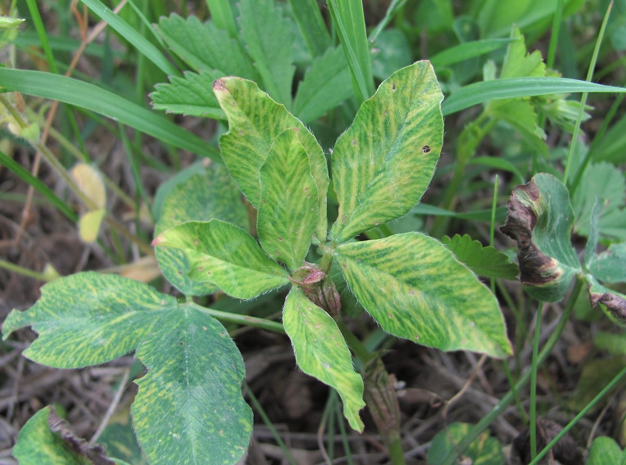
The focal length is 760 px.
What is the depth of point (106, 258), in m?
0.25
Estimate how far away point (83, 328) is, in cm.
16.7
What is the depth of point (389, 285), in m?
0.14
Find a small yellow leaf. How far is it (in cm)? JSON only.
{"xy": [90, 183], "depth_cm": 22.1}
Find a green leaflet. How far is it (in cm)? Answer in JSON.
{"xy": [387, 151], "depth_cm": 15.2}
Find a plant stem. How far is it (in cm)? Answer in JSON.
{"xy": [534, 381], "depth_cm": 16.9}
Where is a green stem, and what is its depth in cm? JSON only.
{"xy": [241, 319], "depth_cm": 16.4}
